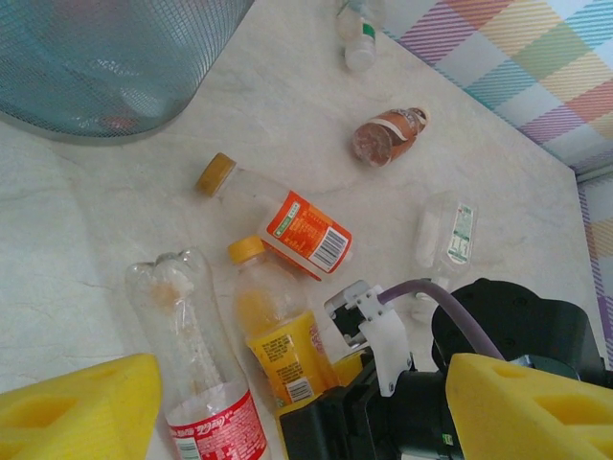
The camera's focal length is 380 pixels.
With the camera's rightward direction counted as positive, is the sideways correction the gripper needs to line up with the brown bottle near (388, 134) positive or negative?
positive
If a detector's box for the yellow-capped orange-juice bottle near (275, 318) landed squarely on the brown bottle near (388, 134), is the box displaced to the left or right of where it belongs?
right
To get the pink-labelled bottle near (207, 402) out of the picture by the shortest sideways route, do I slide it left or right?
left
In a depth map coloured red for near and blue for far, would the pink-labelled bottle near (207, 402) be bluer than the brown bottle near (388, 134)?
no
